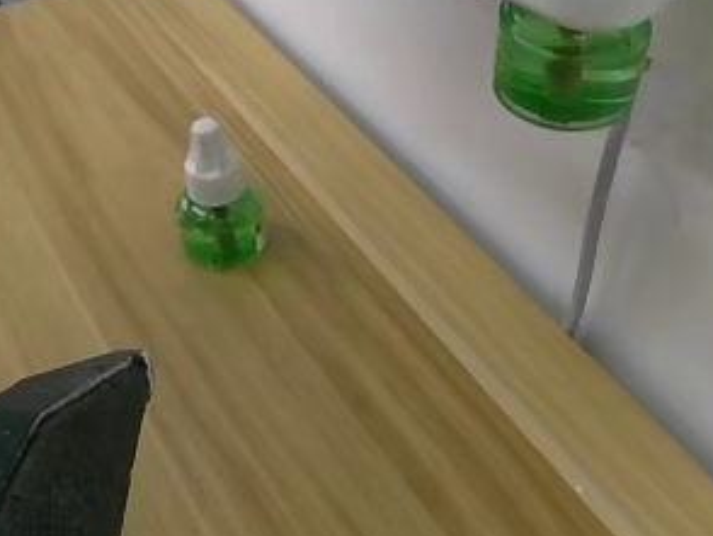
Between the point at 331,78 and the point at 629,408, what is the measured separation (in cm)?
27.2

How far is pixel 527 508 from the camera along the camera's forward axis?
0.38m

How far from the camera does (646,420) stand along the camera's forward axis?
410mm

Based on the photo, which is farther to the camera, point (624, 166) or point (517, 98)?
point (624, 166)

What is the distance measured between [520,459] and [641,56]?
0.599ft

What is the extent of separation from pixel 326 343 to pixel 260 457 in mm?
67

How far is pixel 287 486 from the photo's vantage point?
391 mm

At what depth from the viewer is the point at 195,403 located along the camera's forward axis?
0.42m

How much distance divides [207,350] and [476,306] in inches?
5.10

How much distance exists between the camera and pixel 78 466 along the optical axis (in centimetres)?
8.3

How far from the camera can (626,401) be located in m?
0.42

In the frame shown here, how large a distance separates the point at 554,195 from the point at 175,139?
23.4cm

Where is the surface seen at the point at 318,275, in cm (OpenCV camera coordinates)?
(-1.8, 0.4, 47.5)

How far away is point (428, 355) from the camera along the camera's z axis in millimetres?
439

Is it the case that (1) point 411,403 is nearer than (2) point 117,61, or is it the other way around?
(1) point 411,403

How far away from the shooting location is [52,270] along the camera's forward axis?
47.9 centimetres

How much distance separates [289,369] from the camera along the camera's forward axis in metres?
0.43

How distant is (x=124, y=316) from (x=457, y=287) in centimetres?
16.1

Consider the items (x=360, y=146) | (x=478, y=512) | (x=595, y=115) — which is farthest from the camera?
(x=360, y=146)

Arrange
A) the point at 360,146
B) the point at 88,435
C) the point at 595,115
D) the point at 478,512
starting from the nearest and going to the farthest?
the point at 88,435
the point at 595,115
the point at 478,512
the point at 360,146

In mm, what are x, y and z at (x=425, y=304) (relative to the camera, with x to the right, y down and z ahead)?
(34, 18, 461)

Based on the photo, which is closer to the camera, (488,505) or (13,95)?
(488,505)

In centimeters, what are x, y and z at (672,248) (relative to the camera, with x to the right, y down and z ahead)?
(13.0, -0.8, 38.4)
